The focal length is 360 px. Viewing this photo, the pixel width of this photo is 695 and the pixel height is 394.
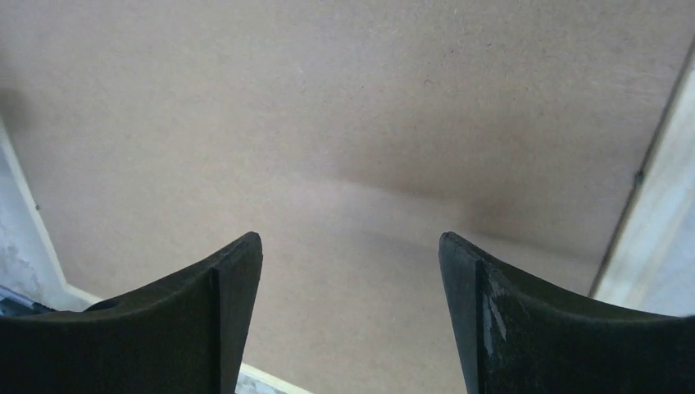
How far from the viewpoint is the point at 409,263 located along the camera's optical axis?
0.192 m

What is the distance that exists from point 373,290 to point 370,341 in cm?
4.1

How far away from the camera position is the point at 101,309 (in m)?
0.074

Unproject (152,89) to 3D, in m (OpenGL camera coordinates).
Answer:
(-0.124, 0.069, -0.216)

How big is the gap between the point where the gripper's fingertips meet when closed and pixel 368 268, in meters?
0.060

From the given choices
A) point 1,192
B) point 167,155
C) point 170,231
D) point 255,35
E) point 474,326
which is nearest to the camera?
point 474,326

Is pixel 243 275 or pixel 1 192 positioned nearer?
pixel 243 275

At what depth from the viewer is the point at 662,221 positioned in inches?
5.37

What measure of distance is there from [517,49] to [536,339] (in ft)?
0.357

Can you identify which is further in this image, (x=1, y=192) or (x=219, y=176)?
(x=1, y=192)

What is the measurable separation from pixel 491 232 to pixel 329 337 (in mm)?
135

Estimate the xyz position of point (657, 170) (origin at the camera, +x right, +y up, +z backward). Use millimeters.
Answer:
(113, 12, -131)

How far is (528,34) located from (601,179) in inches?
2.49

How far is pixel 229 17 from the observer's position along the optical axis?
6.86 inches

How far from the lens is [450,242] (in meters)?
0.133

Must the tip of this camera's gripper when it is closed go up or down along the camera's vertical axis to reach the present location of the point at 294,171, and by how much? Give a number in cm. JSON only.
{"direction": "up", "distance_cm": 3.2}

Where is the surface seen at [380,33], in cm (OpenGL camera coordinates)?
(1.1, 7.2, -15.0)

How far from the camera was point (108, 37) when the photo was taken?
214 millimetres

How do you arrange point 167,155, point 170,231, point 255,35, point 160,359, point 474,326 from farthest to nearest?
1. point 170,231
2. point 167,155
3. point 255,35
4. point 474,326
5. point 160,359

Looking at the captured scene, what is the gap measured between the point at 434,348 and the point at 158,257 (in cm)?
22.4

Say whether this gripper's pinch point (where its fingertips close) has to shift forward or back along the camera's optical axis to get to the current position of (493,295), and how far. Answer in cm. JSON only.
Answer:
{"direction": "back", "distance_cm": 5.7}

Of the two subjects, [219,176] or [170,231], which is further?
[170,231]

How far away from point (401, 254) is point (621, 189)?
102 millimetres

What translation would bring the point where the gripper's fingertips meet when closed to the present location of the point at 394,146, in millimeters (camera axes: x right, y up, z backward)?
(21, 42, -19)

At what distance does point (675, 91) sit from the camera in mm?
120

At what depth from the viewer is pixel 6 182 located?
34.2 cm

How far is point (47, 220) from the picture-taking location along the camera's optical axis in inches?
13.38
